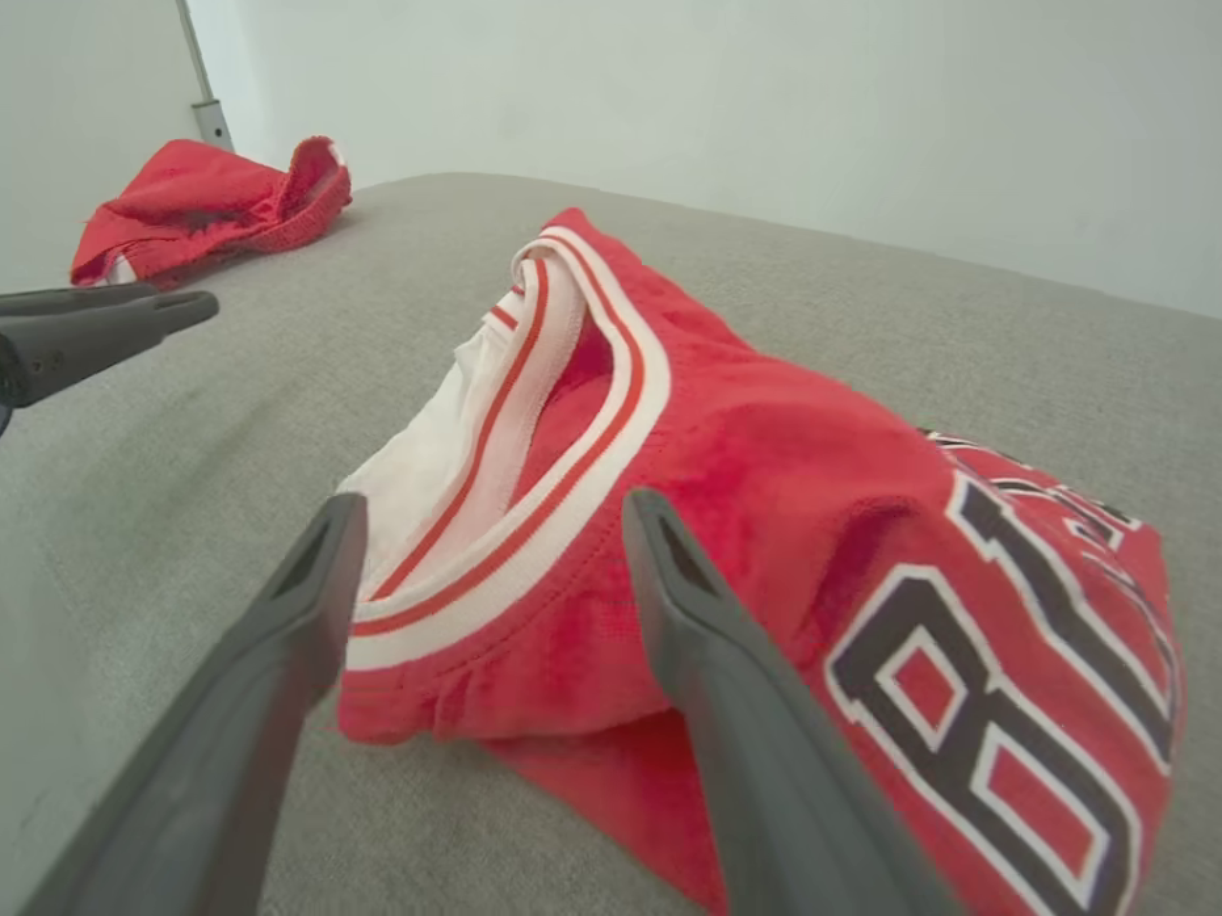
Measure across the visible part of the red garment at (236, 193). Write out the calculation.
Real size ≈ 17.7 cm
Edges: (80, 243), (340, 161)
Apparent size = √((340 - 80)² + (243 - 161)²) = 273 px
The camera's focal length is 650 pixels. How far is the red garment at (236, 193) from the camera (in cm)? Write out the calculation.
Distance from the camera = focal length × real size / apparent size = 650 × 17.7 / 273 = 42.1 cm
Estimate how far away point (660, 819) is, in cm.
13.8
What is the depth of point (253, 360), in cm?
31.7
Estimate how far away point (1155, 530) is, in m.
0.180
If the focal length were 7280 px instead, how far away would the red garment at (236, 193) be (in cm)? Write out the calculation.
Distance from the camera = focal length × real size / apparent size = 7280 × 17.7 / 273 = 472.0 cm
